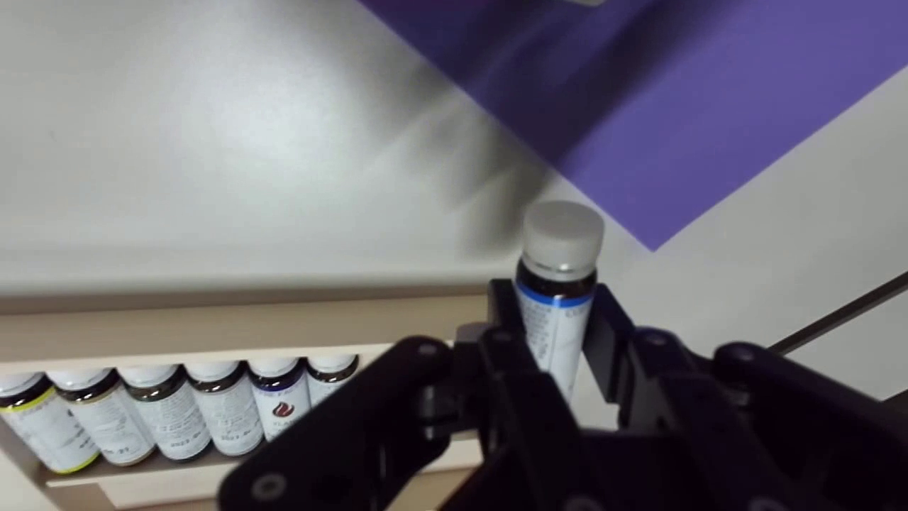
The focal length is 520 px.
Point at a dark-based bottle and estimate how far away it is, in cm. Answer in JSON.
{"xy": [279, 382], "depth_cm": 22.4}
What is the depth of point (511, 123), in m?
0.187
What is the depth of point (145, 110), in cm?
16.1
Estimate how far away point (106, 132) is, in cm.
16.3
